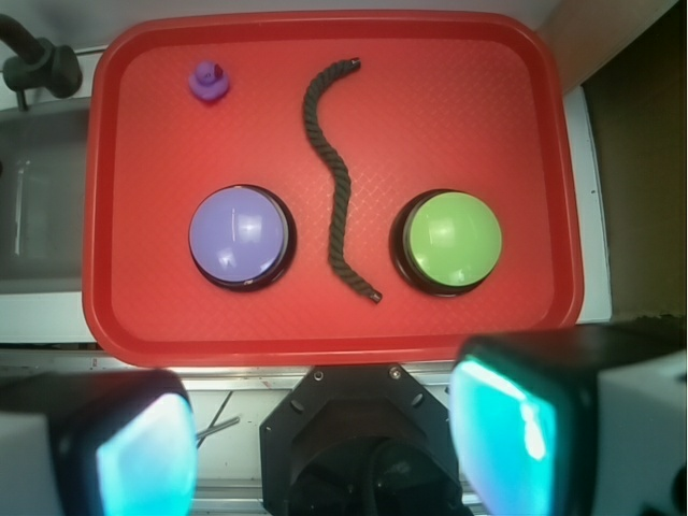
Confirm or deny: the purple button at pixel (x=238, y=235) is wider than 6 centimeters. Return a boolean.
True
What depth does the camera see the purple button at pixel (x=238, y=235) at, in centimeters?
The purple button at pixel (x=238, y=235) sits about 26.5 centimeters away.
